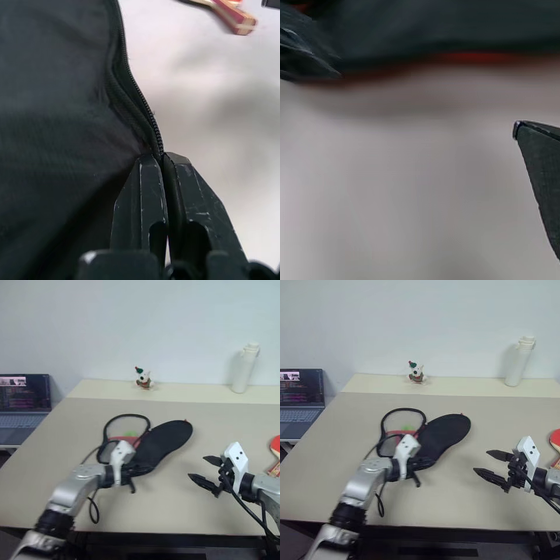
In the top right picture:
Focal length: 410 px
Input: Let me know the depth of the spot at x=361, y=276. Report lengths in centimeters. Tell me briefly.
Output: About 17.2cm from the camera.
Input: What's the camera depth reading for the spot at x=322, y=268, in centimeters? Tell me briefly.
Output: The spot at x=322, y=268 sits about 17.2cm away.
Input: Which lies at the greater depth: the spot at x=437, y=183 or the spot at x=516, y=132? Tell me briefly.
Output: the spot at x=437, y=183
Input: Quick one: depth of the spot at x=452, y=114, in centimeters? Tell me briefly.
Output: The depth is 22.8cm.
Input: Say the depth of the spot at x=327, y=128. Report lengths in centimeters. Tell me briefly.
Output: Depth: 21.4cm.
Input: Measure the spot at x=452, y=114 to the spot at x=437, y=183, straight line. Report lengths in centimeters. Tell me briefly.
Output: Around 4.5cm, point to point.
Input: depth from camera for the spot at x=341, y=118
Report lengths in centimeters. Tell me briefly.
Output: Somewhere near 21.8cm.
